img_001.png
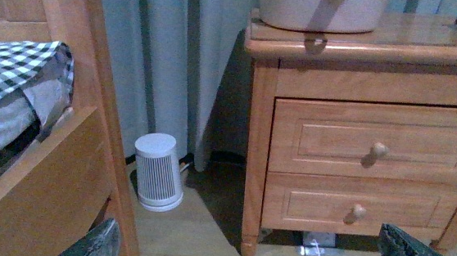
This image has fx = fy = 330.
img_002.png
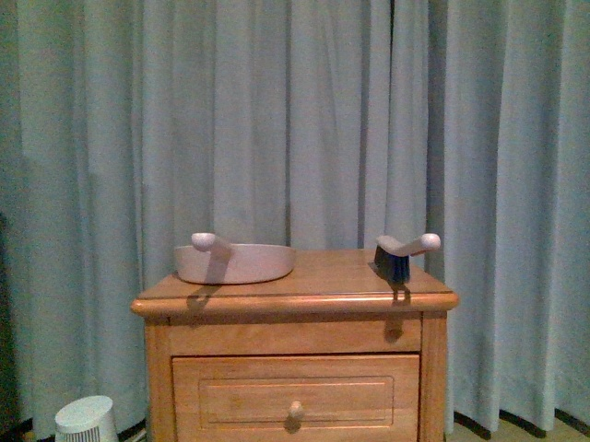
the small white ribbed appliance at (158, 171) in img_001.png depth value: 86.7 cm
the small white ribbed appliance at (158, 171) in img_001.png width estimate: 11.6 cm
